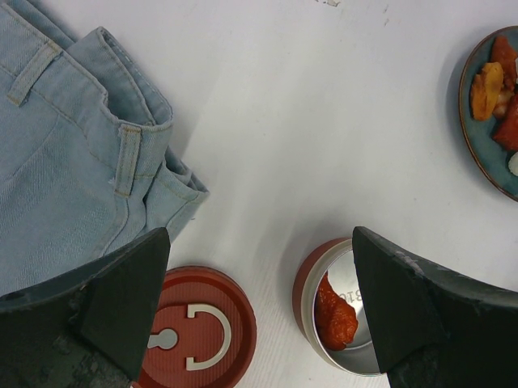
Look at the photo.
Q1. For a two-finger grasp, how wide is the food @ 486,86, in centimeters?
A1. 2.8 centimeters

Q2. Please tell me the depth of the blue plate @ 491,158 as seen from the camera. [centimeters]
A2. 34.8 centimeters

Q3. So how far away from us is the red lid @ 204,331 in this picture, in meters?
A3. 0.266 meters

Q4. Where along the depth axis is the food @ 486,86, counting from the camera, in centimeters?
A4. 33.7 centimeters

